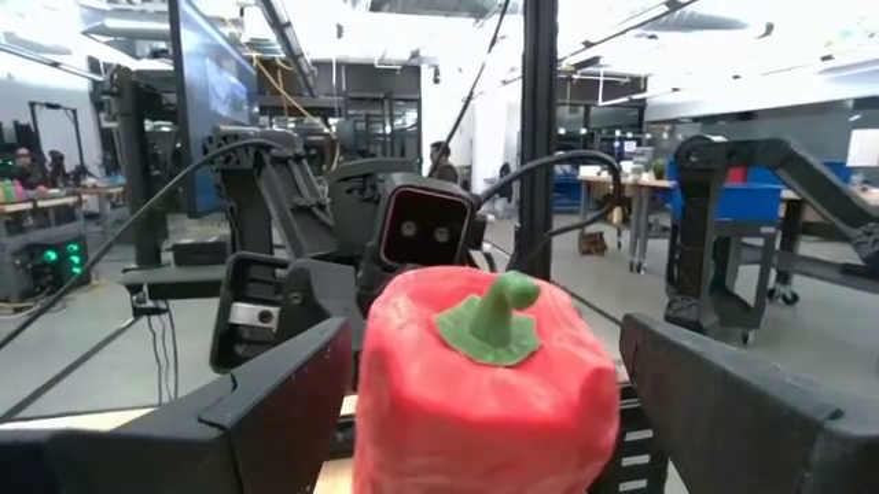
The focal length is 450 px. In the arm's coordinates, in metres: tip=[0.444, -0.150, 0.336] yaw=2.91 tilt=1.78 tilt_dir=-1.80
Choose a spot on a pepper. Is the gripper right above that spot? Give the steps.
Pepper: at (484, 382)
Spot straight below the gripper: (484, 328)
Error right in the picture ~ -0.001 m
Error up in the picture ~ -0.017 m
Picture right, in the arm's axes = (cos(yaw), sin(yaw)) = (cos(2.91), sin(2.91)) = (-0.973, 0.230)
Picture up, in the arm's axes = (-sin(yaw), cos(yaw)) = (-0.230, -0.973)
Move = error right * picture right + error up * picture up = -0.001 * (-0.973, 0.230) + (-0.017) * (-0.230, -0.973) = (0.005, 0.016) m
Target = tip + move = (0.444, -0.150) + (0.005, 0.016) = (0.449, -0.134) m
Distance to move = sqrt(0.005**2 + 0.016**2) = 0.017 m
Lined up (within 0.02 m)? 0.017 < 0.02, so yes
